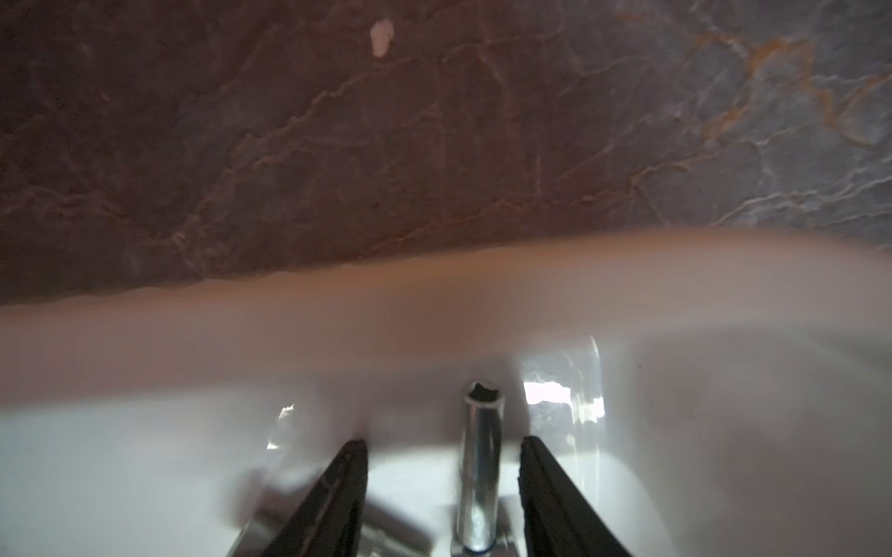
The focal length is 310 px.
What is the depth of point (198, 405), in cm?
8.8
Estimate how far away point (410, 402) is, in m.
0.092
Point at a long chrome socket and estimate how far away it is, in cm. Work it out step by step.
Location: (480, 463)
Endpoints: (459, 466), (499, 468)
Apparent size = sqrt((499 - 459)^2 + (468 - 466)^2) = 40 px
True size: about 1.2 cm
Distance from the camera = focal length * true size / apparent size = 310 * 1.2 / 40 = 9.3 cm
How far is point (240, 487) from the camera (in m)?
0.095
